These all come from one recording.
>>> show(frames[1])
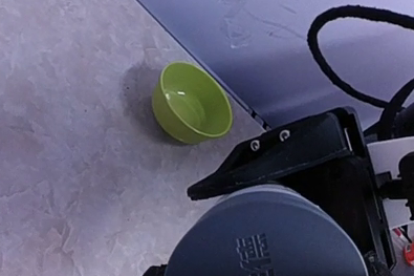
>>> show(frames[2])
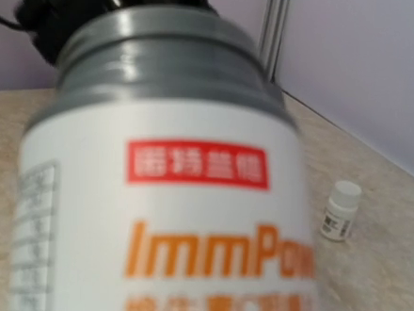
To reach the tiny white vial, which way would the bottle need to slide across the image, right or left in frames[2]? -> right
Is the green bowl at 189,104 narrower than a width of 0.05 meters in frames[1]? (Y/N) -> N
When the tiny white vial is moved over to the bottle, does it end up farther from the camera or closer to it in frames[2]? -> closer
